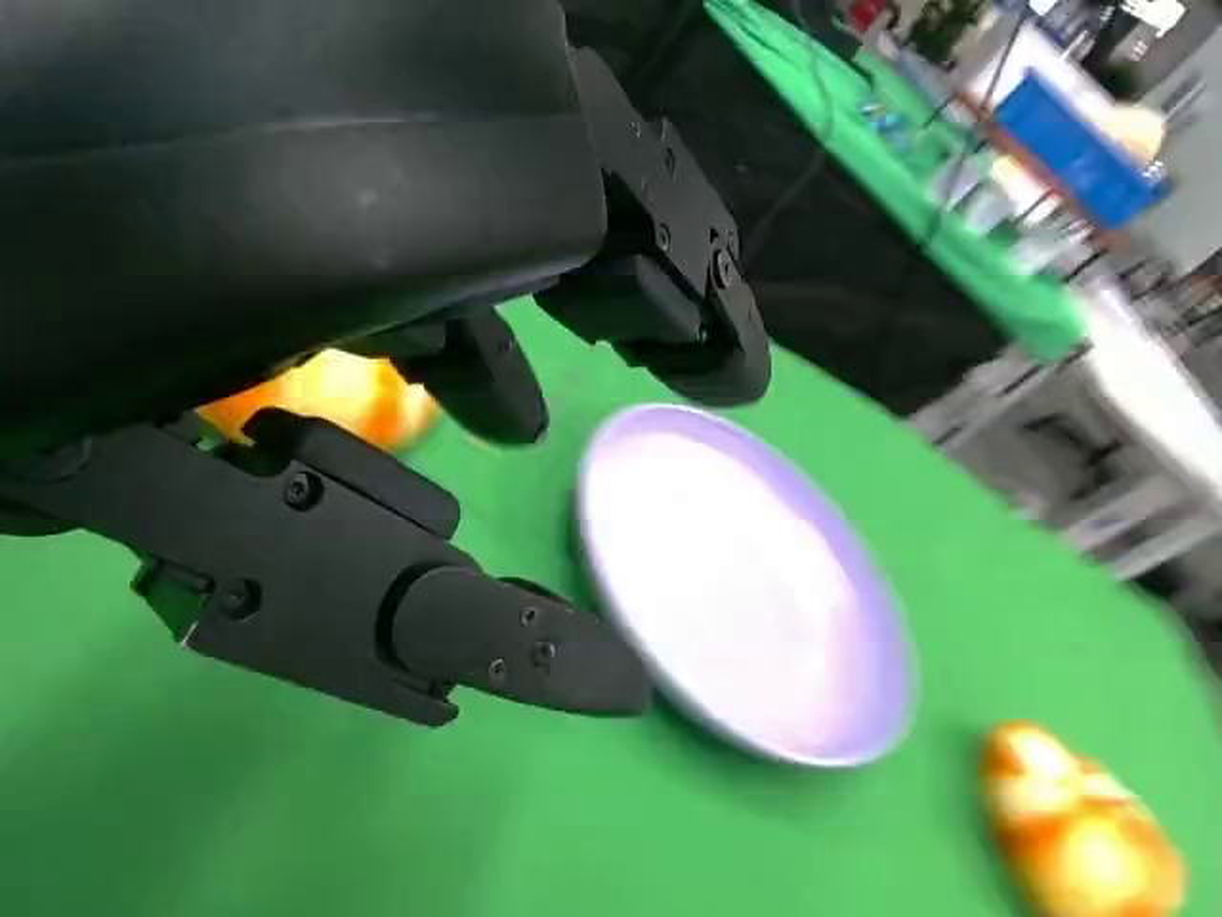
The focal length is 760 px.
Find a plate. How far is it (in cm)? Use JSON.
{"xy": [766, 612], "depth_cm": 37.4}
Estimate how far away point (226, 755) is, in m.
0.204
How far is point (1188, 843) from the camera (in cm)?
46.3
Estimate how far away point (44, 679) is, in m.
0.192
